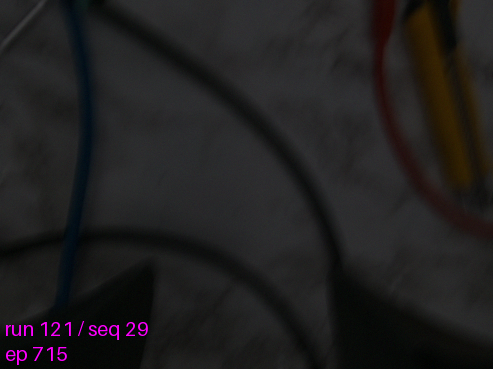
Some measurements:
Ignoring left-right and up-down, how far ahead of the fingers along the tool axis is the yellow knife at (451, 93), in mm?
129mm.
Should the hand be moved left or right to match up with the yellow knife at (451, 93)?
Right.
